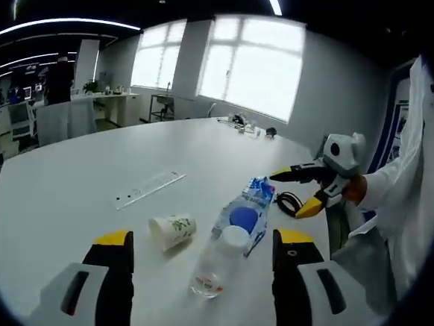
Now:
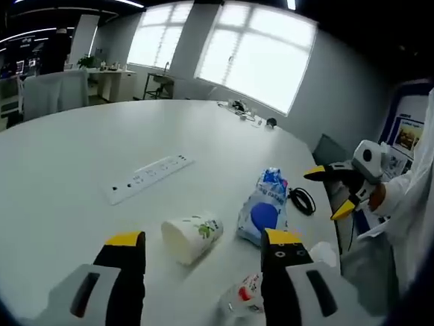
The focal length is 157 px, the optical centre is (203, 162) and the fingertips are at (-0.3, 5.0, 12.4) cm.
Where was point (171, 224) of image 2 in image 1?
[155, 220]
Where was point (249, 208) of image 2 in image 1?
[228, 212]
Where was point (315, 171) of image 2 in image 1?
[281, 171]
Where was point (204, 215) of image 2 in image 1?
[181, 215]
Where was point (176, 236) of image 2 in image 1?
[156, 229]
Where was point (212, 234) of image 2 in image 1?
[185, 229]
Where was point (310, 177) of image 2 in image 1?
[278, 179]
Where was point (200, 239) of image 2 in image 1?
[173, 231]
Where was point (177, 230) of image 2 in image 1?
[157, 224]
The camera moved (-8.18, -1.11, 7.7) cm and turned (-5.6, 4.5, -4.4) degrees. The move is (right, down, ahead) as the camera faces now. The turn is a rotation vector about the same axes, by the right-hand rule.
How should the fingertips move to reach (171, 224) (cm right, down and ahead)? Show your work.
In image 1: (155, 220)
Lens distortion: too large to triangulate
Depth by eye ≈ 20.5 cm
Right of the camera ≈ -4.4 cm
Down from the camera ≈ 8.6 cm
Offset = (right, down, depth) − fingertips = (-4.4, 8.6, 20.5) − (-0.3, 5.0, 12.4) = (-4.1, 3.6, 8.1) cm
Between the fingers? no
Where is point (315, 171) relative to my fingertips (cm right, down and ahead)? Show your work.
In image 1: (281, 171)
Lens distortion: too large to triangulate
Depth by eye ≈ 24.4 cm
Right of the camera ≈ 21.4 cm
Down from the camera ≈ 1.6 cm
Offset = (right, down, depth) − fingertips = (21.4, 1.6, 24.4) − (-0.3, 5.0, 12.4) = (21.7, -3.4, 12.0) cm
Between the fingers? no
